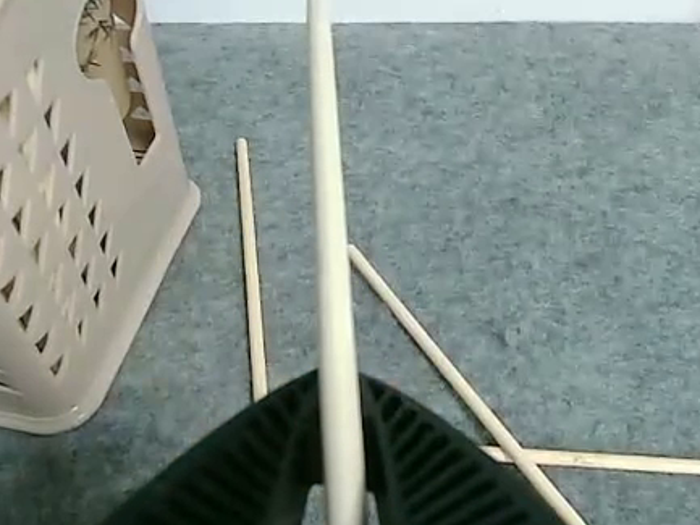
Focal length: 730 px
**How far is the basket at (x=21, y=218) away from pixel (x=277, y=449)?**
0.162 meters

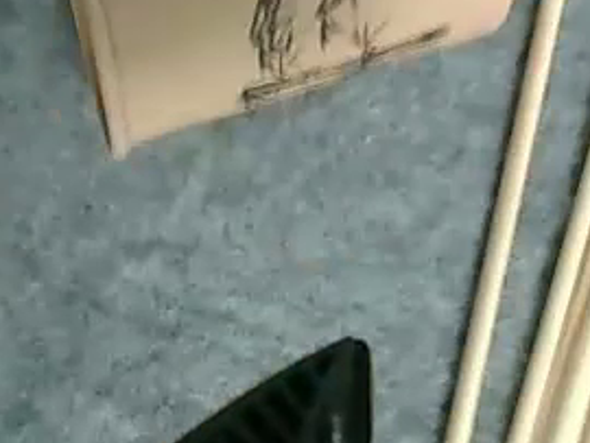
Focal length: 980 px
**How far is pixel (x=27, y=212) away from pixel (x=363, y=136)?**
0.079 meters

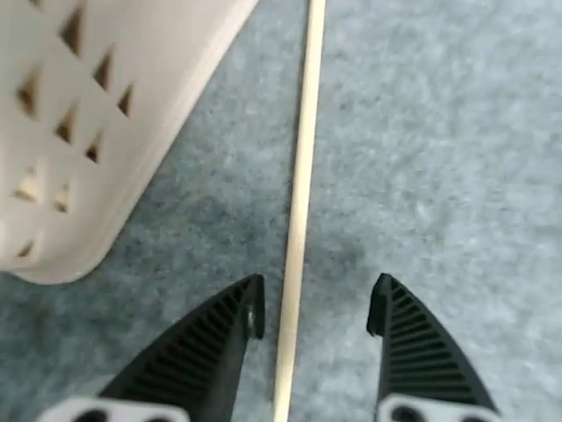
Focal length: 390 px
**How far is the basket at (x=106, y=132) away from pixel (x=93, y=269)?**
0.046 meters

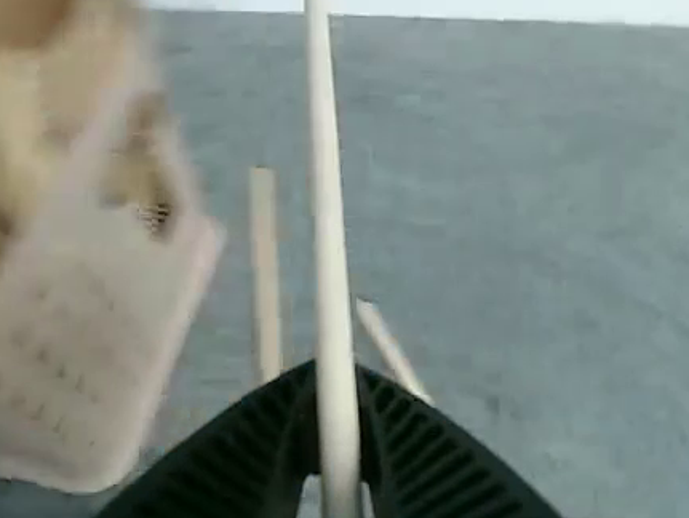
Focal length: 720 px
**How far is pixel (x=406, y=499) away from pixel (x=483, y=296)?**
0.267 meters

